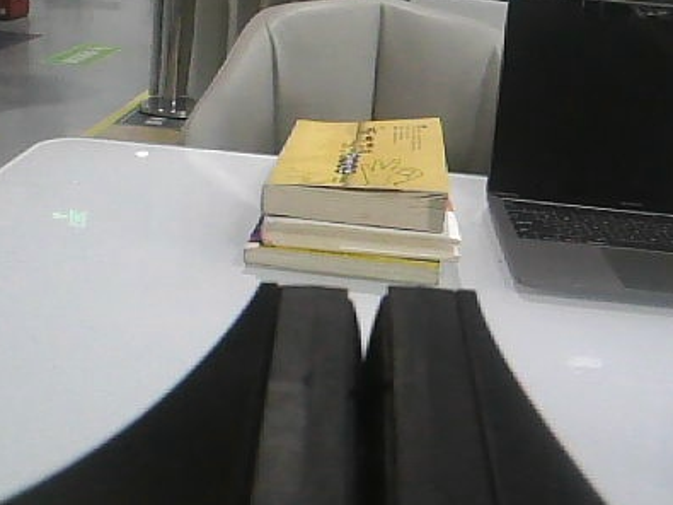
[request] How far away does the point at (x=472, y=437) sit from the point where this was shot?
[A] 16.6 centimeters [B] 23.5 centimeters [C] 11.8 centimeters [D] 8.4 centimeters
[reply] D
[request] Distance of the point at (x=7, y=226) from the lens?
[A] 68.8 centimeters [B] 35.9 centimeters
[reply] A
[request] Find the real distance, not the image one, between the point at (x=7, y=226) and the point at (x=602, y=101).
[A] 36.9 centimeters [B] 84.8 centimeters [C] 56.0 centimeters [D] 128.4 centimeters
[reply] C
